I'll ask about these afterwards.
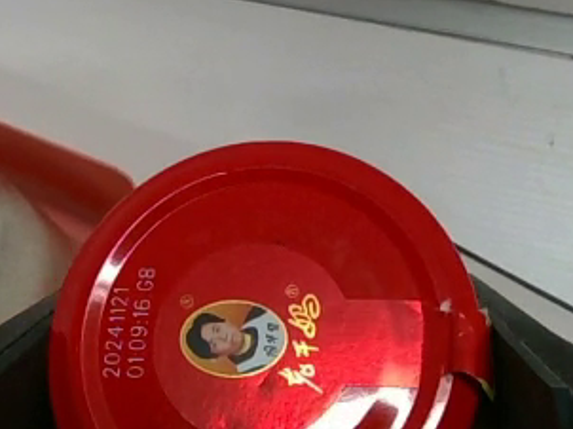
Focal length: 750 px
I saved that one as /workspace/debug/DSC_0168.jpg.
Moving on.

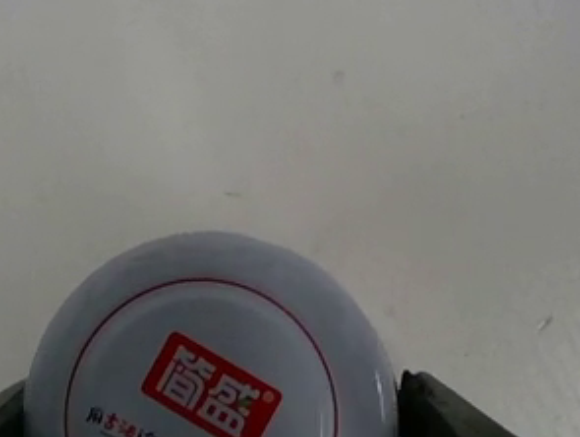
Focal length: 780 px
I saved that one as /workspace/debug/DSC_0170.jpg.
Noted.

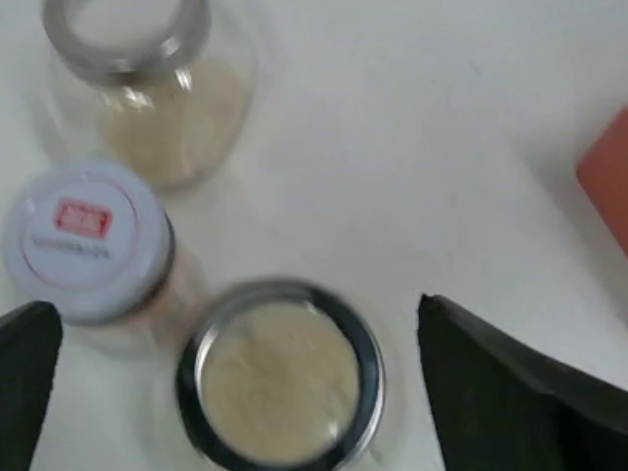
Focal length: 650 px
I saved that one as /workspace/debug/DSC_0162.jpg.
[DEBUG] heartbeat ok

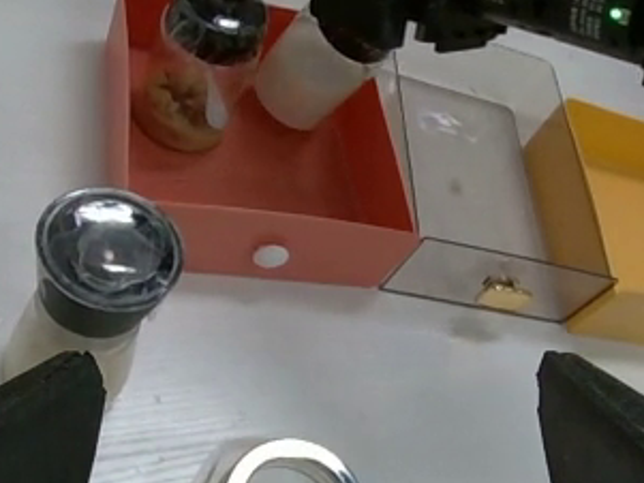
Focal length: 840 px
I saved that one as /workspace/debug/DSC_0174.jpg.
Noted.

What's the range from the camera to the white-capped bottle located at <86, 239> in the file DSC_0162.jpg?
The depth of the white-capped bottle located at <86, 239> in the file DSC_0162.jpg is 23.2 centimeters.
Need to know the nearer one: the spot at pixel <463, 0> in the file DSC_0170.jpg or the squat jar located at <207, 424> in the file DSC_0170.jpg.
Of the spot at pixel <463, 0> in the file DSC_0170.jpg and the squat jar located at <207, 424> in the file DSC_0170.jpg, the one in front from the camera's view is the squat jar located at <207, 424> in the file DSC_0170.jpg.
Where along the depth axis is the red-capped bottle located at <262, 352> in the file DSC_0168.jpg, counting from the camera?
The camera depth at the red-capped bottle located at <262, 352> in the file DSC_0168.jpg is 10.6 centimeters.
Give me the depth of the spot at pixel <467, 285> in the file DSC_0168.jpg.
Measured from the camera, the spot at pixel <467, 285> in the file DSC_0168.jpg is 11.0 centimeters away.
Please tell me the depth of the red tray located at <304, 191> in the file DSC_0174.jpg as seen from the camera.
The z-distance from the camera to the red tray located at <304, 191> in the file DSC_0174.jpg is 59.2 centimeters.
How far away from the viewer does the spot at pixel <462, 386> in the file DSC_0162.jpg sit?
In camera coordinates, the spot at pixel <462, 386> in the file DSC_0162.jpg has a depth of 12.0 centimeters.
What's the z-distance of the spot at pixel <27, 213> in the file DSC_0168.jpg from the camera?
The distance between the lens and the spot at pixel <27, 213> in the file DSC_0168.jpg is 22.6 centimeters.
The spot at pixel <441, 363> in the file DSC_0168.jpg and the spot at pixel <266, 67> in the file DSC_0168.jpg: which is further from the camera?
Checking the spot at pixel <441, 363> in the file DSC_0168.jpg against the spot at pixel <266, 67> in the file DSC_0168.jpg, the farther from the camera turns out to be the spot at pixel <266, 67> in the file DSC_0168.jpg.
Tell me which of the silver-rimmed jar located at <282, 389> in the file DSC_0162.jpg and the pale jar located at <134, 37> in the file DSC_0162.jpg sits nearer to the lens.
Of the silver-rimmed jar located at <282, 389> in the file DSC_0162.jpg and the pale jar located at <134, 37> in the file DSC_0162.jpg, the lower depth value goes to the silver-rimmed jar.
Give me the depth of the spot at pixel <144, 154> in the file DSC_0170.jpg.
From the lens, the spot at pixel <144, 154> in the file DSC_0170.jpg is about 23.2 centimeters away.
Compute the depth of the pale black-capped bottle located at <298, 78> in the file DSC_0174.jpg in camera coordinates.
The distance between the camera and the pale black-capped bottle located at <298, 78> in the file DSC_0174.jpg comes out to 55.6 centimeters.
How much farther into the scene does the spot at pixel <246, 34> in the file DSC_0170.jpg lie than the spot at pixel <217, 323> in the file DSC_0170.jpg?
Taking the spot at pixel <217, 323> in the file DSC_0170.jpg as the reference, the spot at pixel <246, 34> in the file DSC_0170.jpg is farther away by 11.8 centimeters.
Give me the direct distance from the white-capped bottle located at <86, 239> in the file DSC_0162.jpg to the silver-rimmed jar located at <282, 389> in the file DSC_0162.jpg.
The 3D distance between the white-capped bottle located at <86, 239> in the file DSC_0162.jpg and the silver-rimmed jar located at <282, 389> in the file DSC_0162.jpg comes to 9.0 centimeters.
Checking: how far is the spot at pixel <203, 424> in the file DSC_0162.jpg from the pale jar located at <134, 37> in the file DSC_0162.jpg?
From the spot at pixel <203, 424> in the file DSC_0162.jpg to the pale jar located at <134, 37> in the file DSC_0162.jpg it is 15.5 centimeters.
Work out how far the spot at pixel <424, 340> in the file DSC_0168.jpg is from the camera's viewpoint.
The estimated depth of the spot at pixel <424, 340> in the file DSC_0168.jpg from the camera is 10.5 centimeters.
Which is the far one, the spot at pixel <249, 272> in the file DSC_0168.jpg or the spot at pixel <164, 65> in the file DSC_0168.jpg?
Between the spot at pixel <249, 272> in the file DSC_0168.jpg and the spot at pixel <164, 65> in the file DSC_0168.jpg, the more distant from the lens is the spot at pixel <164, 65> in the file DSC_0168.jpg.
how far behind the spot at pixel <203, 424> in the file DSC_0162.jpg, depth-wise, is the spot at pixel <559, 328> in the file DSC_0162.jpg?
How much farther the spot at pixel <559, 328> in the file DSC_0162.jpg is than the spot at pixel <203, 424> in the file DSC_0162.jpg from the camera: 11.5 centimeters.
